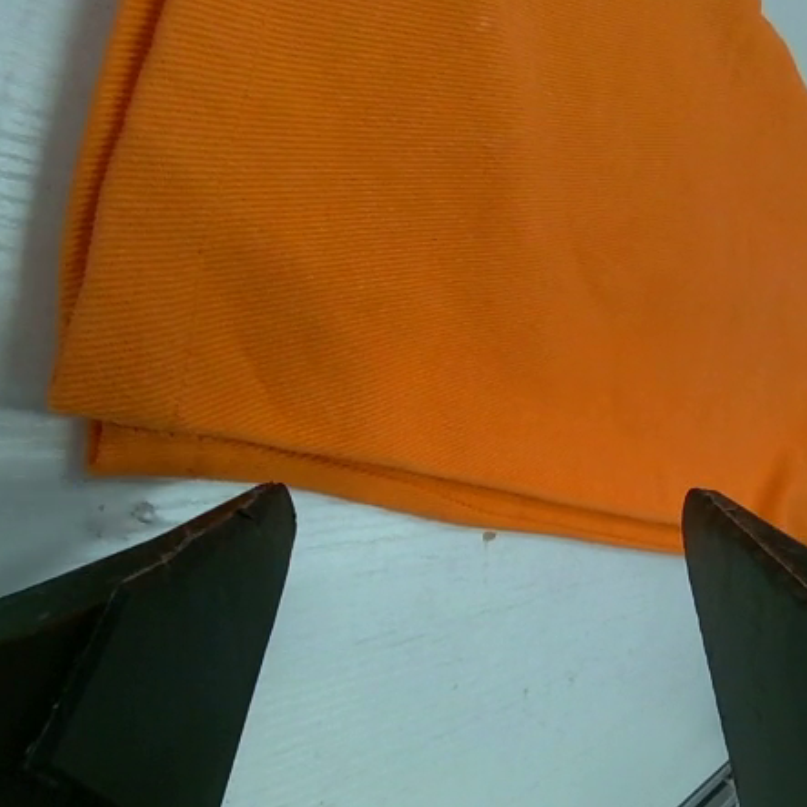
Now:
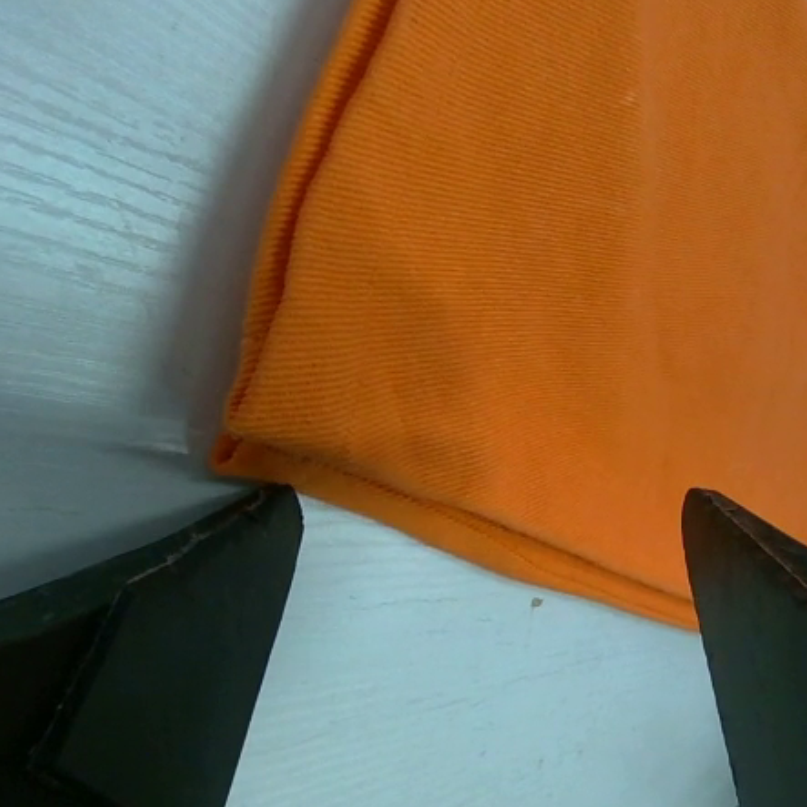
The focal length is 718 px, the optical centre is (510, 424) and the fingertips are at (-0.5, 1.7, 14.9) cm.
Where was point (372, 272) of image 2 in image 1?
[201, 241]
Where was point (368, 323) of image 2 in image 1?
[200, 292]
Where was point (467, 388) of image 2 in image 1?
[341, 343]
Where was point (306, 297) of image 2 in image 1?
[112, 277]
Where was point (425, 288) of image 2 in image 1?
[274, 249]
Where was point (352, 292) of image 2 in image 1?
[173, 264]
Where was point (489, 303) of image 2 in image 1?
[361, 255]
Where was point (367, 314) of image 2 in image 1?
[196, 284]
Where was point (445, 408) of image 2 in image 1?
[312, 365]
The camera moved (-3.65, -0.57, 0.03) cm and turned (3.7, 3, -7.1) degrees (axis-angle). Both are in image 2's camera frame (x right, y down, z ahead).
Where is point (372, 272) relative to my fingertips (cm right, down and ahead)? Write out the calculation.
Match in image 1: (201, 241)
Lens distortion: small
Corrected for the turn = (201, 241) rotated by (-3.7, -3, 7.1) degrees = (183, 247)
Disparity in x = 183 − 372 = -189 px
Pixels from centre = 183 − 510 = -327 px
Depth = (focal length × move right − pixels from centre × move ahead) ÷ disparity = (718 × (-3.65) − (-327) × 0.03) ÷ (-189) = (-2620.7 − (-9.81)) ÷ (-189) = -2610.89 ÷ (-189) = 13.8 cm
Right of the camera = (x − centre x) × depth ÷ focal length = (372 − 510) × 13.8 ÷ 718 = -2.7 cm
Down from the camera = (y − centre y) × depth ÷ focal length = (272 − 424) × 13.8 ÷ 718 = -2.9 cm
From the fingertips = (right, down, depth) − fingertips = (-2.7, -2.9, 13.8) − (-0.5, 1.7, 14.9) = (-2.2, -4.6, -1.1) cm
Is that point where the fingertips would close? no
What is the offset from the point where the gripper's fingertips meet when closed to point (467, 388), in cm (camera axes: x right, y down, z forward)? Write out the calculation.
Match in image 1: (341, 343)
Lens distortion: small
Corrected for the turn = (341, 343) rotated by (-3.7, -3, 7.1) degrees = (311, 366)
Disparity in x = 311 − 467 = -156 px
Pixels from centre = 311 − 510 = -199 px
Depth = (focal length × move right − pixels from centre × move ahead) ÷ disparity = (718 × (-3.65) − (-199) × 0.03) ÷ (-156) = (-2620.7 − (-5.97)) ÷ (-156) = -2614.73 ÷ (-156) = 16.8 cm
Right of the camera = (x − centre x) × depth ÷ focal length = (467 − 510) × 16.8 ÷ 718 = -1.0 cm
Down from the camera = (y − centre y) × depth ÷ focal length = (388 − 424) × 16.8 ÷ 718 = -0.8 cm
From the fingertips = (right, down, depth) − fingertips = (-1.0, -0.8, 16.8) − (-0.5, 1.7, 14.9) = (-0.5, -2.5, 1.9) cm
Is that point where the fingertips would close? no
